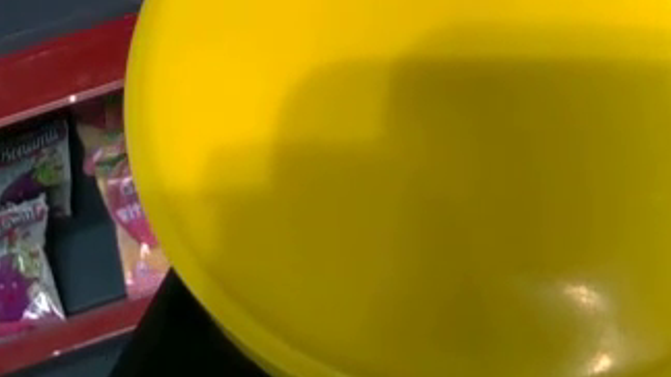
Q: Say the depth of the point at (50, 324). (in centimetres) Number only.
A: 74.9
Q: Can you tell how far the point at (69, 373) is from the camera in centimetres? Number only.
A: 114.2
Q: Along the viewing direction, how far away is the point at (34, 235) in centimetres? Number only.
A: 77.2
